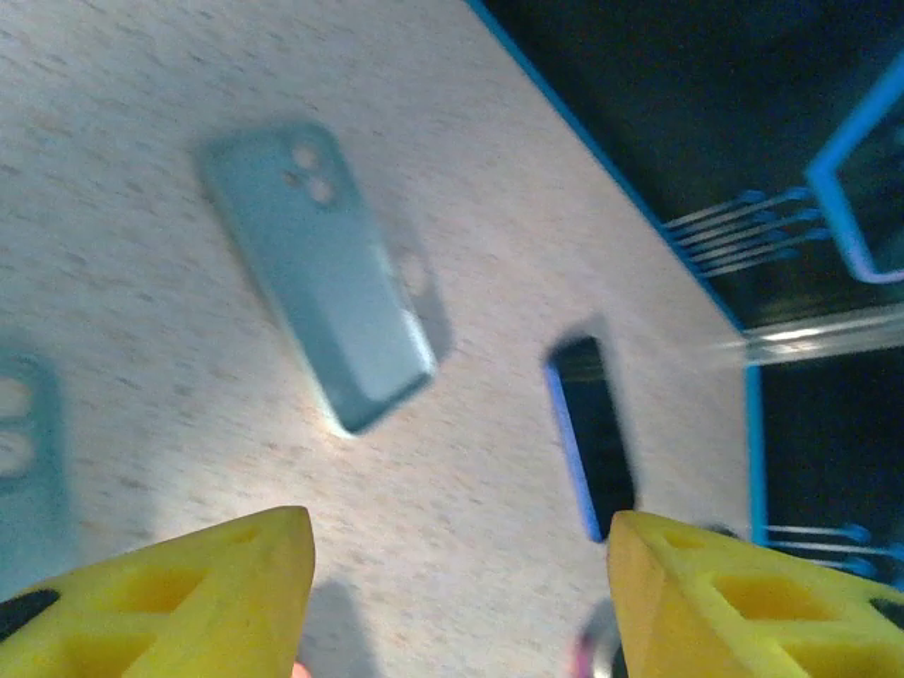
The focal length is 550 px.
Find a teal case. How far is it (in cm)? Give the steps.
Position in the image: (332, 270)
Opposite edges: (252, 127), (390, 409)
Span in the image = sqrt((390 - 252)^2 + (409 - 127)^2) = 314 px
Real span: about 15.4 cm
Distance from the camera = focal length * real span / span in the image = 550 * 15.4 / 314 = 27.0 cm
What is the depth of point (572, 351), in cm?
41.2
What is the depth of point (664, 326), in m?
0.564
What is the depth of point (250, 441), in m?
0.234
